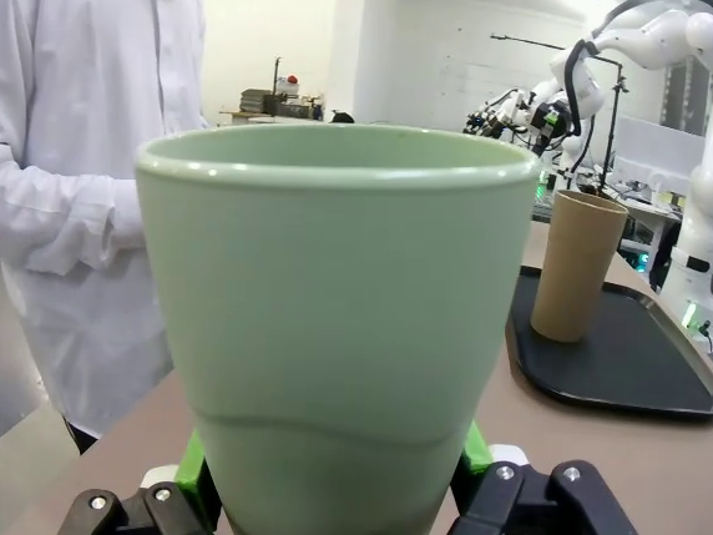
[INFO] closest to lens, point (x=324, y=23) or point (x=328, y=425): point (x=328, y=425)
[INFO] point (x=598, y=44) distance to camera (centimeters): 87.4
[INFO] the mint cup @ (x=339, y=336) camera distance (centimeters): 6.3
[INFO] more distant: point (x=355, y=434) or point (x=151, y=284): point (x=151, y=284)
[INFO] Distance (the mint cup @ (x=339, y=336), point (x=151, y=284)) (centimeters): 52.6
